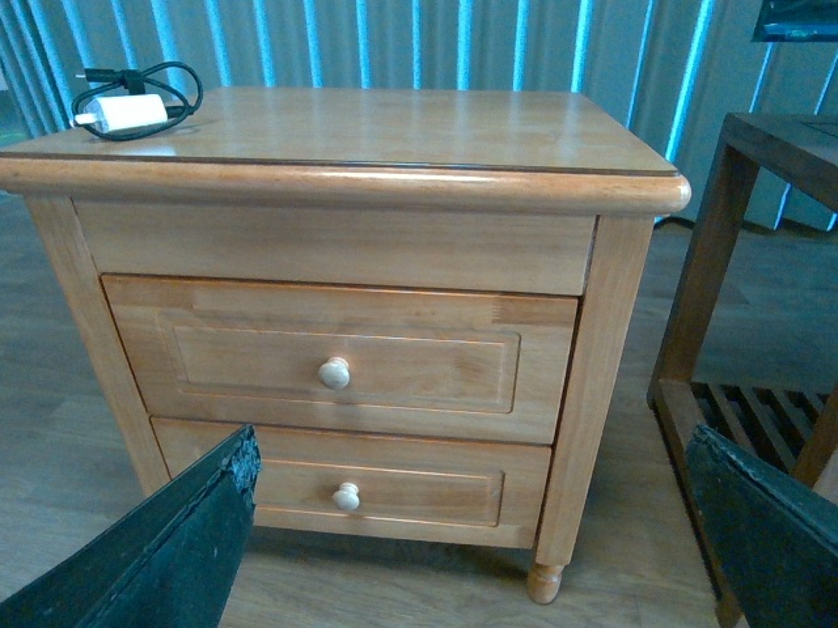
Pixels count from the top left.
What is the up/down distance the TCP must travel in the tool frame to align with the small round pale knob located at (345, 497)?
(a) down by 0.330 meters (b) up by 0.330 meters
a
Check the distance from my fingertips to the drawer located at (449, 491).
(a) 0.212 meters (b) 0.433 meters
b
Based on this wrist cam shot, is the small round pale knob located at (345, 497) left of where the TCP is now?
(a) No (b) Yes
b
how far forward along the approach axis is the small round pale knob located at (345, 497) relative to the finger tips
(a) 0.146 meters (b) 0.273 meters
b
